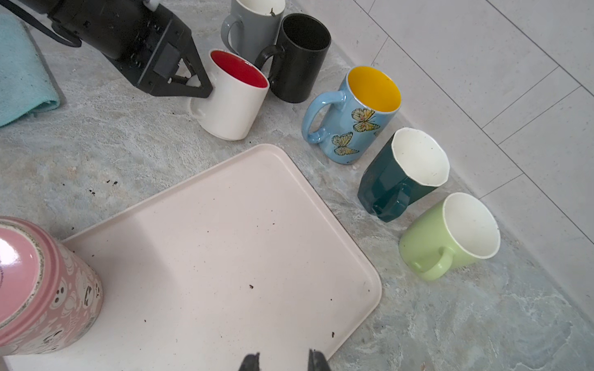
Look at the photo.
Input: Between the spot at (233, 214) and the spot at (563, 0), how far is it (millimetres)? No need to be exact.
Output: Approximately 499 millimetres.
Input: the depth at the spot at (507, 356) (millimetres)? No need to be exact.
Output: Approximately 396 millimetres.
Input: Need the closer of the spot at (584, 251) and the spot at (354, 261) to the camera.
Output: The spot at (354, 261).
